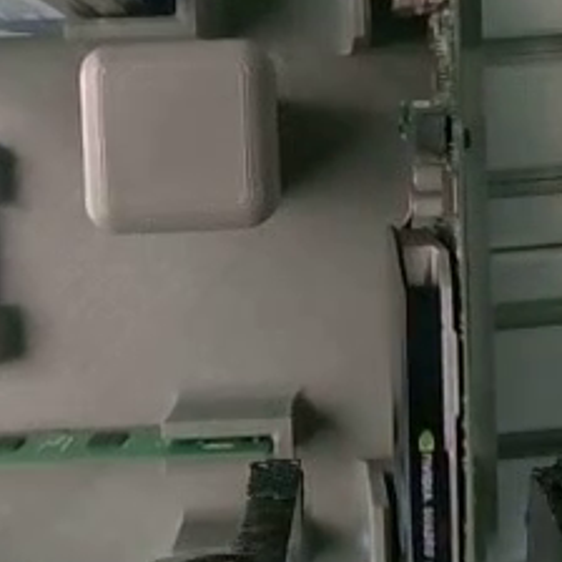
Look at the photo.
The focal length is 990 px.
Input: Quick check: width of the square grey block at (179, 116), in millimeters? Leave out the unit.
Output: 29
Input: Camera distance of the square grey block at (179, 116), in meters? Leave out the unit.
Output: 0.150
